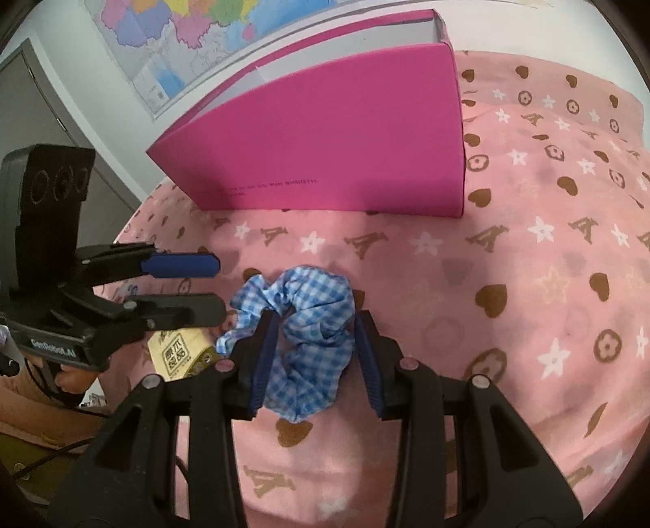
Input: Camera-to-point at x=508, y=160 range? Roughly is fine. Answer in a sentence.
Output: I'd say 141 mm.
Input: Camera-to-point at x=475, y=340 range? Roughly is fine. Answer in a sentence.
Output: I'd say 94 mm.
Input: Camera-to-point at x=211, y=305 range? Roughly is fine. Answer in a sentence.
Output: I'd say 114 mm.
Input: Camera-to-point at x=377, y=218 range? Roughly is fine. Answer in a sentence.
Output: I'd say 165 mm.
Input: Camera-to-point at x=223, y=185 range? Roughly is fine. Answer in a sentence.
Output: I'd say 213 mm.
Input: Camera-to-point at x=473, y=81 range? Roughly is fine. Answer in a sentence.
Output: I'd say 208 mm.
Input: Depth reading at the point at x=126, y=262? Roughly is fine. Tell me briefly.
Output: Estimated at 143 mm.
